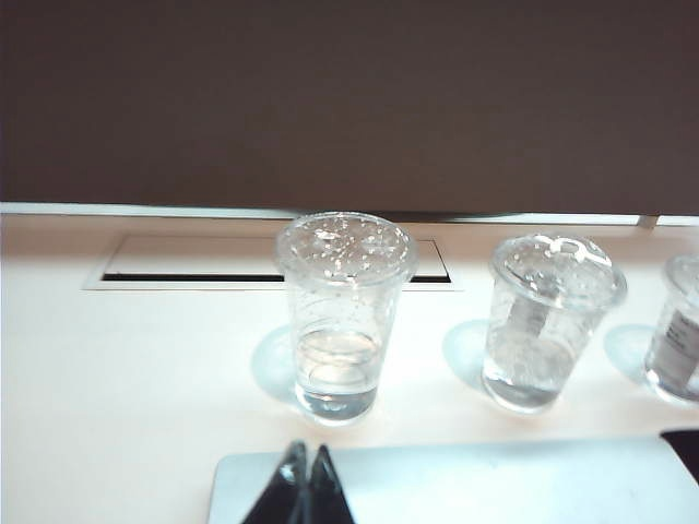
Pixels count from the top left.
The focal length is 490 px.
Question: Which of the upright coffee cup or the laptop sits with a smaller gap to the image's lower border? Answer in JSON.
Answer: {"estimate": "the laptop"}

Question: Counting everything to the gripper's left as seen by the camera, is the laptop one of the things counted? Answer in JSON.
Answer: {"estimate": "no"}

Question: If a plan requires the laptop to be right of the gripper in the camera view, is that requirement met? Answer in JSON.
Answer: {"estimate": "yes"}

